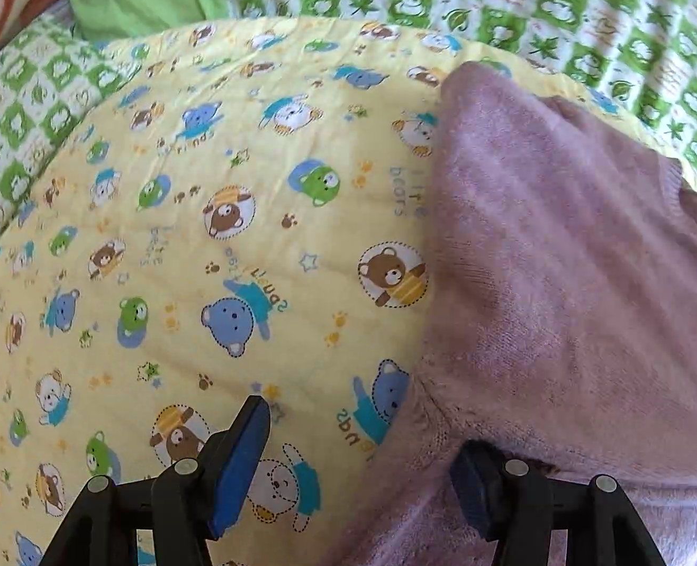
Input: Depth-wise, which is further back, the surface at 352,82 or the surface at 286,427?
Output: the surface at 352,82
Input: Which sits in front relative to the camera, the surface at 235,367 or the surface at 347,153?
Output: the surface at 235,367
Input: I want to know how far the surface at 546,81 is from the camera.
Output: 222 millimetres
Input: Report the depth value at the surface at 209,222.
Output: 188 millimetres
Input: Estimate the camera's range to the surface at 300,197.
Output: 188 millimetres
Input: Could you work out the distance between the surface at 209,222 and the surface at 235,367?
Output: 93 millimetres
